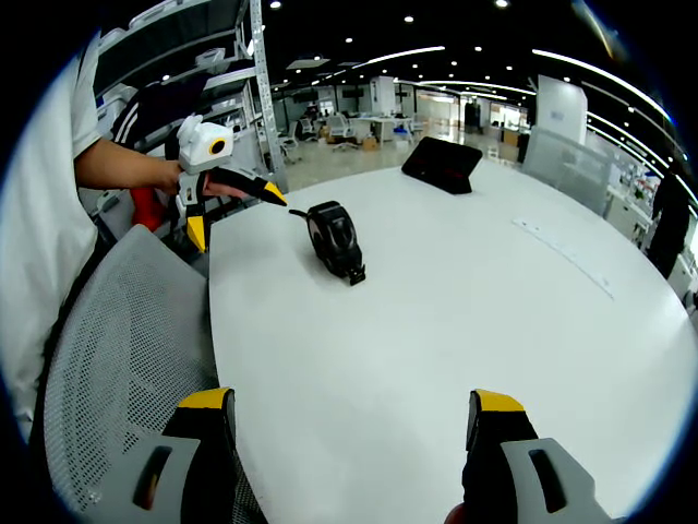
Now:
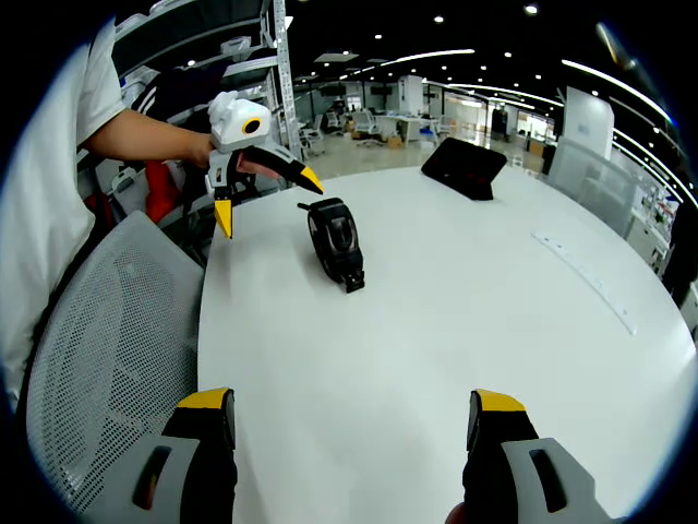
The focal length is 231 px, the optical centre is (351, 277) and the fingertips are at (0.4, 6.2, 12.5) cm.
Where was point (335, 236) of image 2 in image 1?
[337, 235]
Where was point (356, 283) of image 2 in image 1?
[358, 276]
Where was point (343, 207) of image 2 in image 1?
[340, 209]
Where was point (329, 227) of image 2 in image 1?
[331, 227]
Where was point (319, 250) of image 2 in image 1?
[319, 249]
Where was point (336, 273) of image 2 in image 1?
[339, 268]
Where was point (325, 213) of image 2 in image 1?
[325, 215]
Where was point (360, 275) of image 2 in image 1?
[361, 268]
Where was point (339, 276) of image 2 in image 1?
[342, 271]
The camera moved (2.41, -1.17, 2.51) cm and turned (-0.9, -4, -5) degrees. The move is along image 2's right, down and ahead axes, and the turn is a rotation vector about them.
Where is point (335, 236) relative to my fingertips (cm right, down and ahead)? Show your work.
Match in image 1: (337, 235)
Lens distortion: small
Without the rotation = (337, 235) rotated by (0.9, 4, 5) degrees = (357, 231)
Disparity in x = 357 - 335 = 22 px
Pixels from centre = 357 - 351 = 6 px
Depth = (focal length * move right - pixels from centre * move ahead) / disparity = (231 * 2.41 - 6 * 2.51) / 22 = (556.71 - 15.06) / 22 = 541.65 / 22 = 24.6 cm
Right of the camera ≈ -1.8 cm
Down from the camera ≈ -4.5 cm
From the fingertips = (right, down, depth) - fingertips = (-1.8, -4.5, 24.6) - (0.4, 6.2, 12.5) = (-2.2, -10.7, 12.1) cm
If I closed now, would that point be between the fingertips? no
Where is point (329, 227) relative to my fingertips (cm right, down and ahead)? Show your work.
Match in image 1: (331, 227)
Lens distortion: small
Without the rotation = (331, 227) rotated by (0.9, 4, 5) degrees = (352, 222)
Disparity in x = 352 - 329 = 23 px
Pixels from centre = 352 - 351 = 1 px
Depth = (focal length * move right - pixels from centre * move ahead) / disparity = (231 * 2.41 - 1 * 2.51) / 23 = (556.71 - 2.51) / 23 = 554.2 / 23 = 24.1 cm
Right of the camera = (x - centre x) * depth / focal length = (329 - 351) * 24.1 / 231 = -2.3 cm
Down from the camera = (y - centre y) * depth / focal length = (227 - 277) * 24.1 / 231 = -5.2 cm
From the fingertips = (right, down, depth) - fingertips = (-2.3, -5.2, 24.1) - (0.4, 6.2, 12.5) = (-2.7, -11.4, 11.6) cm
If I closed now, would that point be between the fingertips? no
